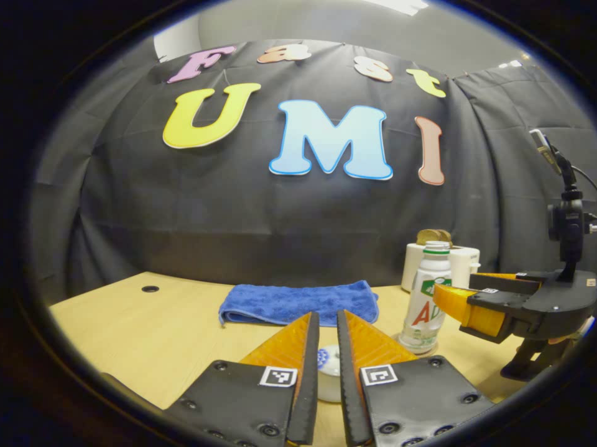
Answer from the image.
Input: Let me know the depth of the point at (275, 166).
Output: 54.1 centimeters
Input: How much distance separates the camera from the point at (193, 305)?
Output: 38.1 centimeters
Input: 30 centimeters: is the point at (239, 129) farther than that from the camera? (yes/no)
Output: yes
